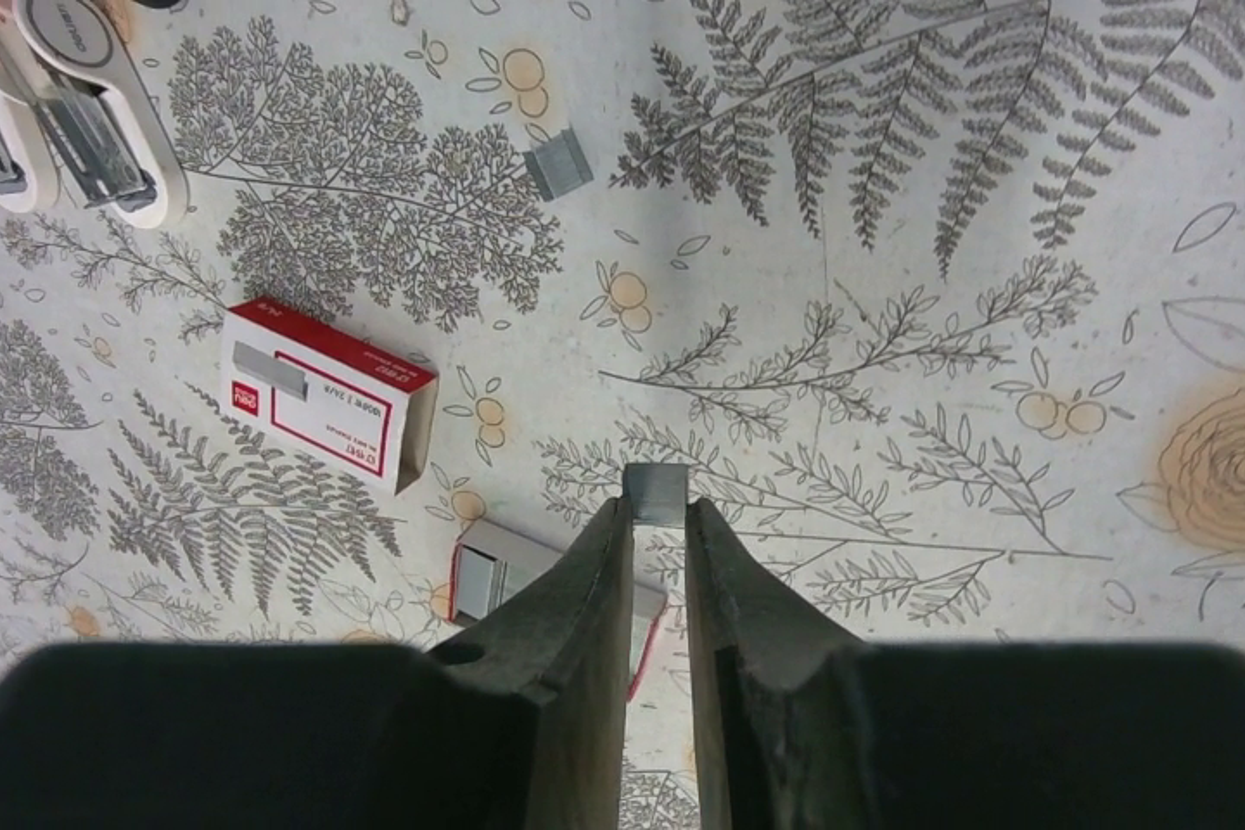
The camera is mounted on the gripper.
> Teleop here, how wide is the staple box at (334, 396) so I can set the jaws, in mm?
~40 mm.
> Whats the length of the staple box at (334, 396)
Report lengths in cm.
~6.9 cm.
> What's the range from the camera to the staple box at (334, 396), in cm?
~22.4 cm.
